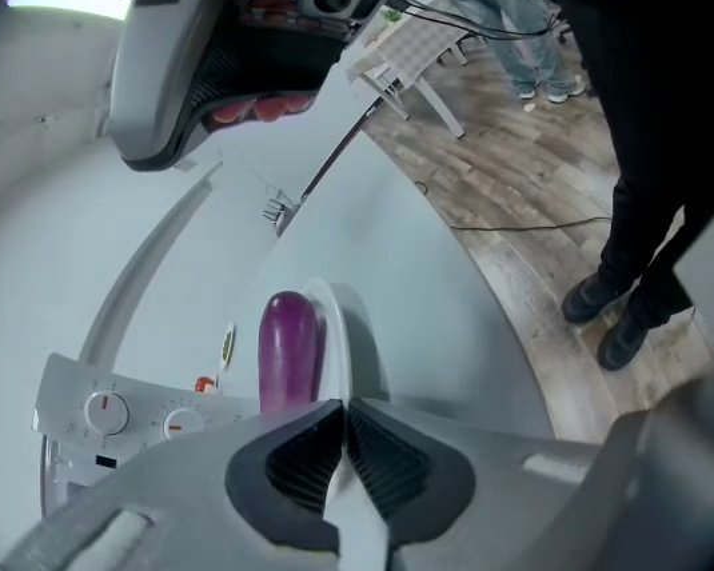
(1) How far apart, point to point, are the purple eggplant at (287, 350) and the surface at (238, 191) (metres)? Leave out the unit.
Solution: 2.933
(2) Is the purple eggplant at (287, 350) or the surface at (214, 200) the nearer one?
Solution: purple eggplant at (287, 350)
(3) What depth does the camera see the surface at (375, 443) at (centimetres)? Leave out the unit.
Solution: 7.8
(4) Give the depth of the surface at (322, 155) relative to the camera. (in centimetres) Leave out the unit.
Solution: 272.5
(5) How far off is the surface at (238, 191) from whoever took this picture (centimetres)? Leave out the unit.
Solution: 229.1
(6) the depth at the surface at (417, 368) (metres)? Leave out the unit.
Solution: 0.111
